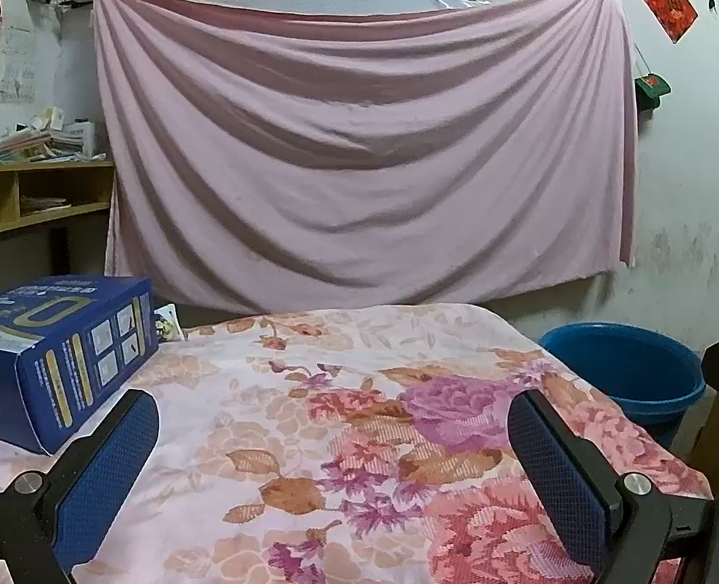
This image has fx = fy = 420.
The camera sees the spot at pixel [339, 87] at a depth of 115 centimeters.
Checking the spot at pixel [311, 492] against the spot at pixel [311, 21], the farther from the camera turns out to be the spot at pixel [311, 21].
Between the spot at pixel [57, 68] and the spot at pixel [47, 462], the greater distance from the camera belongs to the spot at pixel [57, 68].
